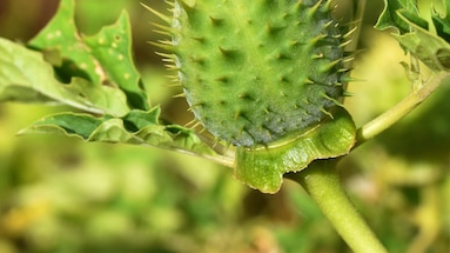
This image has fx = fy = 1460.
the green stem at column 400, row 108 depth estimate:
11 inches
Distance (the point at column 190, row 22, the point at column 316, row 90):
1 inch
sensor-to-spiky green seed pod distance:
11 inches
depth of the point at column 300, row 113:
11 inches
